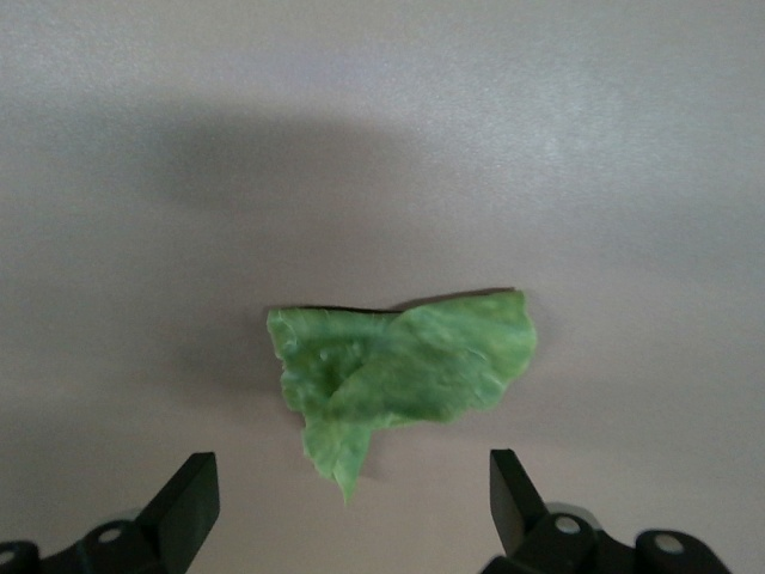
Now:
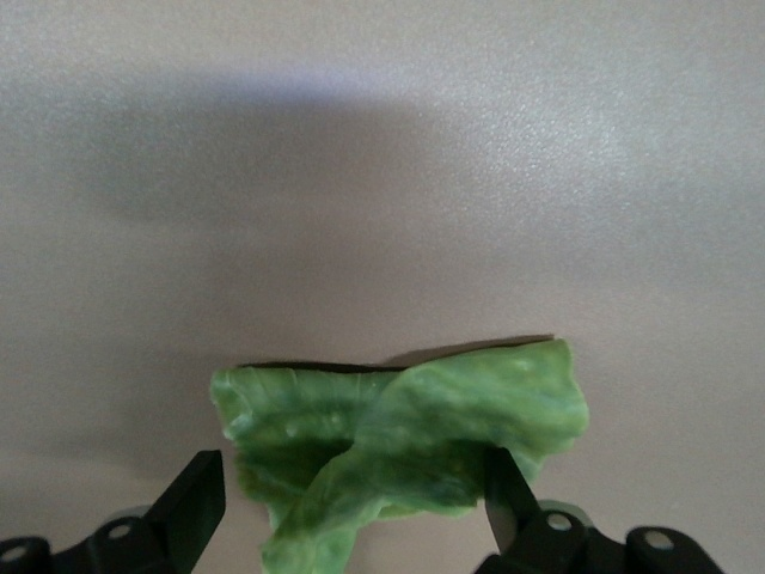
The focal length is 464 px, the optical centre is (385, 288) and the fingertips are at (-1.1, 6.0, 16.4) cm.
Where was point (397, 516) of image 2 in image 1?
[402, 424]
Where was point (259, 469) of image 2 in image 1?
[300, 383]
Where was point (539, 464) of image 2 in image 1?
[504, 385]
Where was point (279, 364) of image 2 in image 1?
[314, 306]
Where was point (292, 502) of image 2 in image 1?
[322, 409]
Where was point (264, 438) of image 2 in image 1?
[304, 359]
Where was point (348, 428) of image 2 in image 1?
[365, 354]
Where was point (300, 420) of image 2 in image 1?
[330, 347]
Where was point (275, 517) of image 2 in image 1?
[310, 419]
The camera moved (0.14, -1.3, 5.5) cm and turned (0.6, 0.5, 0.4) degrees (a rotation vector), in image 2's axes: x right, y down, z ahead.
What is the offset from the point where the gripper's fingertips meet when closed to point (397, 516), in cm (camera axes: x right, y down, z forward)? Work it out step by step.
Same point in image 1: (402, 424)
Lens distortion: small
Without the rotation = (402, 424) rotated by (-0.6, -0.5, -0.4) degrees = (399, 429)
Shift in y = 429 - 516 = -87 px
Pixels from centre = 429 - 288 = 141 px
Depth = (focal length · move down - pixels from centre · move ahead) / shift = (464 · (-1.3) - 141 · 5.5) / (-87) = (-603.2 - 775.5) / (-87) = -1378.7 / (-87) = 15.8 cm
Right of the camera = (x - centre x) · depth / focal length = (397 - 385) · 15.8 / 464 = 0.4 cm
Down from the camera = (y - centre y) · depth / focal length = (516 - 288) · 15.8 / 464 = 7.8 cm
From the fingertips = (right, down, depth) - fingertips = (0.4, 7.8, 15.8) - (-1.1, 6.0, 16.4) = (1.5, 1.8, -0.6) cm
Would closing now pinch that exact spot? no
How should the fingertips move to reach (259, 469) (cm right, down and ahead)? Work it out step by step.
Same point in image 1: (300, 383)
Lens distortion: small
Without the rotation = (300, 383) rotated by (-0.6, -0.5, -0.4) degrees = (296, 389)
Shift in y = 389 - 469 = -80 px
Pixels from centre = 389 - 288 = 101 px
Depth = (focal length · move down - pixels from centre · move ahead) / shift = (464 · (-1.3) - 101 · 5.5) / (-80) = (-603.2 - 555.5) / (-80) = -1158.7 / (-80) = 14.5 cm
Right of the camera = (x - centre x) · depth / focal length = (259 - 385) · 14.5 / 464 = -3.9 cm
Down from the camera = (y - centre y) · depth / focal length = (469 - 288) · 14.5 / 464 = 5.7 cm
From the fingertips = (right, down, depth) - fingertips = (-3.9, 5.7, 14.5) - (-1.1, 6.0, 16.4) = (-2.8, -0.3, -1.9) cm
Would closing now pinch that exact spot? maybe
